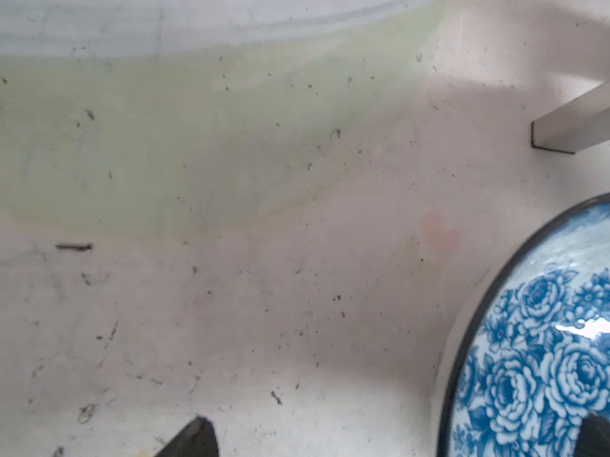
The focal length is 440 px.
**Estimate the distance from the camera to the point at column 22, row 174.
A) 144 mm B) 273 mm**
A

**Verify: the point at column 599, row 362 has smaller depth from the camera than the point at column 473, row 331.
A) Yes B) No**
B

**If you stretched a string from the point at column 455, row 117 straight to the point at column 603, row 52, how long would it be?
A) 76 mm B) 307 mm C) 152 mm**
A

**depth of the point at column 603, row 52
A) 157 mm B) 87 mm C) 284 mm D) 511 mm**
A

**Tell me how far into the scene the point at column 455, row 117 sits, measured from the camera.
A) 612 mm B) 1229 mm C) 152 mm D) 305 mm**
C

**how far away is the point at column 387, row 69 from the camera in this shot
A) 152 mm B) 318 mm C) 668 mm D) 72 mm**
A

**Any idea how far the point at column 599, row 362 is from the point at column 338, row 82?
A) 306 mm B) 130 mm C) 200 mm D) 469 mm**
B

